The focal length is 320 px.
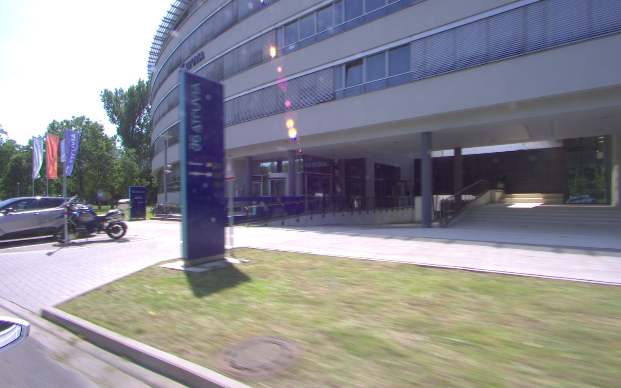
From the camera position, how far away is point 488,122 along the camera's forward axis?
12.9m

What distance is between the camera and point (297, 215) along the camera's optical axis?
18.9 meters

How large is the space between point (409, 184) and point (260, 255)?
2814 cm

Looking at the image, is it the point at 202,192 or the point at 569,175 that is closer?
the point at 202,192

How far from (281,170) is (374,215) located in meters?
7.91

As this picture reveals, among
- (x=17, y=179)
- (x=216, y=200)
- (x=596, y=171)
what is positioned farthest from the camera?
(x=17, y=179)

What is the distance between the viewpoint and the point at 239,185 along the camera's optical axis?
2490 centimetres

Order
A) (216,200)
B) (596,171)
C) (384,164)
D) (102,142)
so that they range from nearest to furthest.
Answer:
(216,200) < (596,171) < (384,164) < (102,142)

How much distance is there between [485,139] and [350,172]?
42.2 feet

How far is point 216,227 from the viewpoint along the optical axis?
6.92m

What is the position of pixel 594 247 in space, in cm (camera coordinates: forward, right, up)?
(788, 705, -113)

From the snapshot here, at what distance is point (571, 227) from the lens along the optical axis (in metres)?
13.1

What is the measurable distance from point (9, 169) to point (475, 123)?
328ft

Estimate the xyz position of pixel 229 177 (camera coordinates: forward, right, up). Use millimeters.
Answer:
(7935, -2035, 528)

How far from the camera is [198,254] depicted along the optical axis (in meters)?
6.55

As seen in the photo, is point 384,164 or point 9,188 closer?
point 384,164

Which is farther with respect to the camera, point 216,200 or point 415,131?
point 415,131

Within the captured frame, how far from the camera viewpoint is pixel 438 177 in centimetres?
3286

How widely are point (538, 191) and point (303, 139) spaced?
72.5 feet

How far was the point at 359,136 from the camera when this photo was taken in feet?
54.3

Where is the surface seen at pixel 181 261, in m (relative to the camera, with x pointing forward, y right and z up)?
(7.27, -2.97, -1.34)

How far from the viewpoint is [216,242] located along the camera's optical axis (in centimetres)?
693

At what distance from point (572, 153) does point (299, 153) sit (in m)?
23.9
